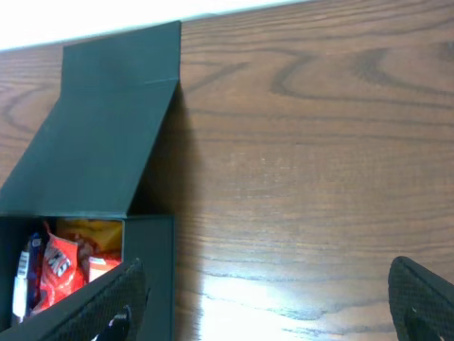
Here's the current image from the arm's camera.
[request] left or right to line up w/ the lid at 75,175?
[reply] left
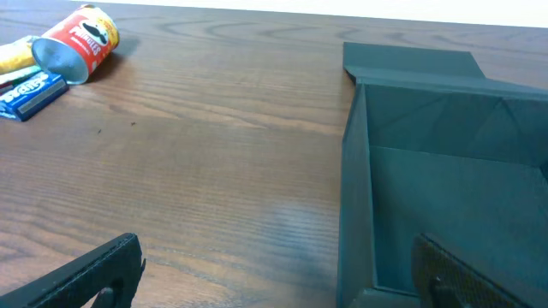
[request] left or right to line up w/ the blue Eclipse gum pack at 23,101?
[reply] left
